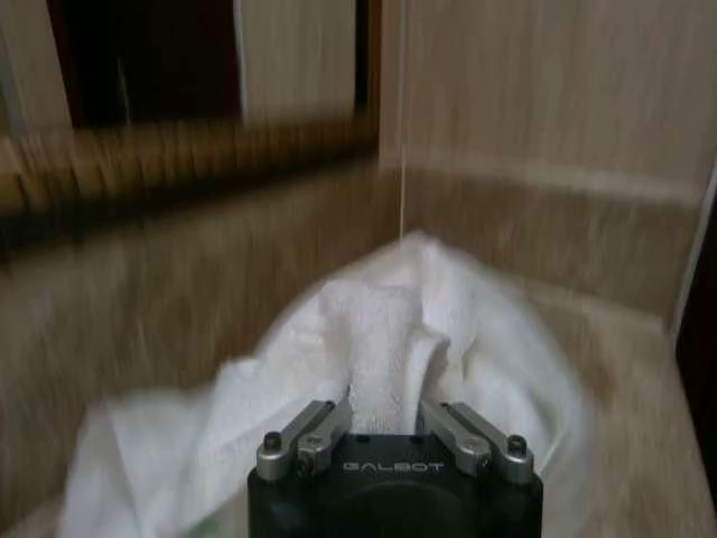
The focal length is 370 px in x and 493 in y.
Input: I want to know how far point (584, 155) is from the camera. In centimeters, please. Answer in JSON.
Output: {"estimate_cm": 44.2}
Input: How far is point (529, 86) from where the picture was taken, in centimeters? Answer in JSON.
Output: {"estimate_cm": 46.1}
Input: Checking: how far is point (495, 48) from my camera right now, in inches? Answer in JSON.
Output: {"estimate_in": 18.6}
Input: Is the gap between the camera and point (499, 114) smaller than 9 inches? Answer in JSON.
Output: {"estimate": false}
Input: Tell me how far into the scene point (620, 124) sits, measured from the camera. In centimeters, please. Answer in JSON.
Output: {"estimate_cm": 42.0}
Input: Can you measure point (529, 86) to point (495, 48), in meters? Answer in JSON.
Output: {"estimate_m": 0.058}
